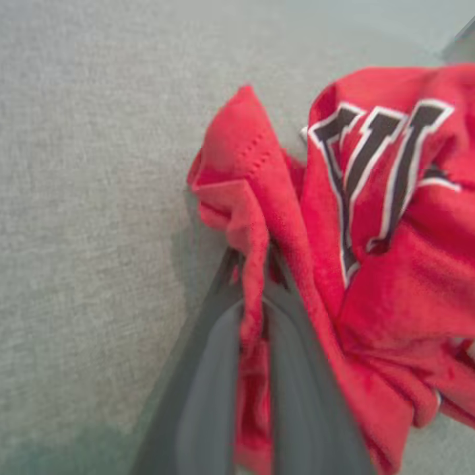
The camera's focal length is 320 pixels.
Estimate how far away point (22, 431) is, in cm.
8.8
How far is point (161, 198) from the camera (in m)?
0.139
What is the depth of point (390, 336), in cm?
9.8
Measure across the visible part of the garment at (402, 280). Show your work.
Physical size ~ 13.8 cm
Opposite edges: (365, 69), (428, 423)
Size in the image = sqrt((428 - 365)**2 + (423 - 69)**2) = 360 px
